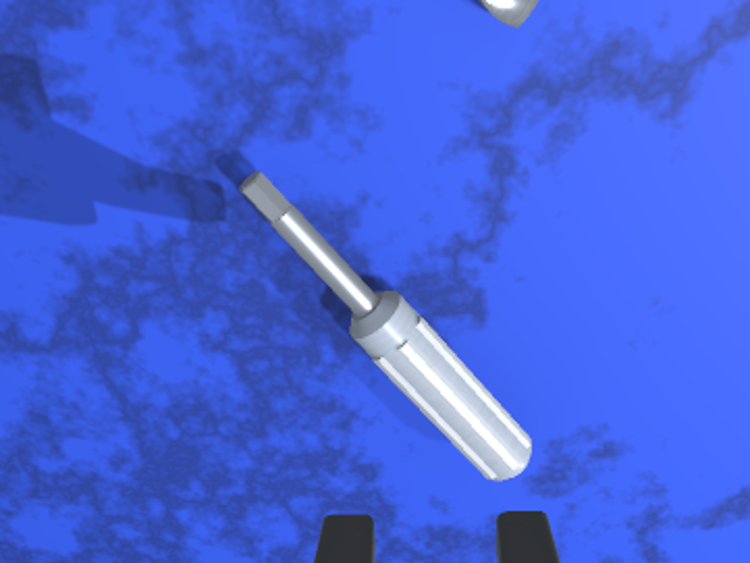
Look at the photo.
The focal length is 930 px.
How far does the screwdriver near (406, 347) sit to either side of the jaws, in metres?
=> left: 0.006 m
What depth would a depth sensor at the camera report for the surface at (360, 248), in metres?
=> 0.220 m
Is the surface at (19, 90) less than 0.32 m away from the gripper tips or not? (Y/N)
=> Y
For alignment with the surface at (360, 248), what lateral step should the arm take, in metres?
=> left: 0.017 m
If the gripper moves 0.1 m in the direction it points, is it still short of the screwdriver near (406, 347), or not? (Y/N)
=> N
